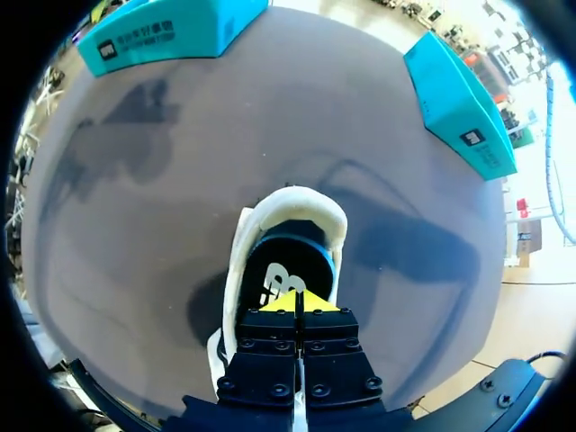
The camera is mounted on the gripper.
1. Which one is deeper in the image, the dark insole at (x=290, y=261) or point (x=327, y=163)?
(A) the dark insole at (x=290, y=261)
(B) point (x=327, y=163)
B
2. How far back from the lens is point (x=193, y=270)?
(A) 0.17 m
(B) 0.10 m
A
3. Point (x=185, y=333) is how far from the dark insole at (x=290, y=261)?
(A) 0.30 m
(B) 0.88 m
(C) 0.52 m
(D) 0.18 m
D
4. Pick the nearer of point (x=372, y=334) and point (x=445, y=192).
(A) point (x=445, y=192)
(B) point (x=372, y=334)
B
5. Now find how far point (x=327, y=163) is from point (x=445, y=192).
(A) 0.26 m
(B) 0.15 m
A
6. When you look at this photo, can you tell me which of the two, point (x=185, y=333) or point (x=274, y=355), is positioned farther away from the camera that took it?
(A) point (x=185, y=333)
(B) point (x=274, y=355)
A
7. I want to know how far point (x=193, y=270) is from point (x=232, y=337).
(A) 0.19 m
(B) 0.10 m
B
